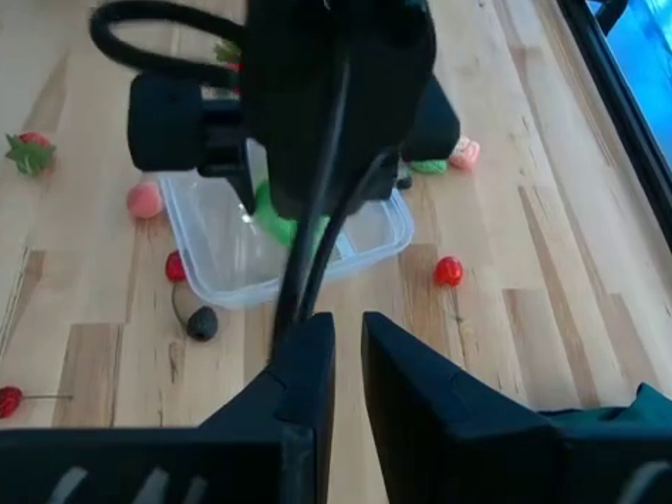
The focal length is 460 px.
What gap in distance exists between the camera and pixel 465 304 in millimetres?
403

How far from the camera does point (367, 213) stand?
0.43 metres

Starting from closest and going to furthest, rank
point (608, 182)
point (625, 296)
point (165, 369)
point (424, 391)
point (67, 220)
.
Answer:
point (424, 391) → point (165, 369) → point (67, 220) → point (625, 296) → point (608, 182)

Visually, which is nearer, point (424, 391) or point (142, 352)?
point (424, 391)

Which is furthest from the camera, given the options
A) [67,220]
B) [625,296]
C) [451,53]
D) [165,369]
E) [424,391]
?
[451,53]

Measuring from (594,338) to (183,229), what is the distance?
1.181 ft

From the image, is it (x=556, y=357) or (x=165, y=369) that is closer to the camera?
(x=165, y=369)

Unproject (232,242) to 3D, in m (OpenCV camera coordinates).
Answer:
(-0.090, -0.009, 0.391)

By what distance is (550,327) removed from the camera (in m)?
0.41

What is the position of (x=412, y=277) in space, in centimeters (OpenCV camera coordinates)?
(6.6, 2.2, 40.7)

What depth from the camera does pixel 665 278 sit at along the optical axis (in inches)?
17.72

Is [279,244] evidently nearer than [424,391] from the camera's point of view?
No

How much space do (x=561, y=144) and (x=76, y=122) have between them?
1.625 ft

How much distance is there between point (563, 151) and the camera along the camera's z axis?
19.80 inches

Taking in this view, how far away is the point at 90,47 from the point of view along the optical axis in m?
0.47

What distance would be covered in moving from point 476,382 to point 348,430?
0.957 feet

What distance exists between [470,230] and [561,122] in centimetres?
19.3

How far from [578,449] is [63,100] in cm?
51.3

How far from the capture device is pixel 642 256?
0.46m

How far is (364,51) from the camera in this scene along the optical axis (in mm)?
158

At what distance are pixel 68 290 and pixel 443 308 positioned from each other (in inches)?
12.08

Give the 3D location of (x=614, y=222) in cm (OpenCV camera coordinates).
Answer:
(27.3, -2.9, 47.1)

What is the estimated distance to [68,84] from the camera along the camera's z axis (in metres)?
0.44
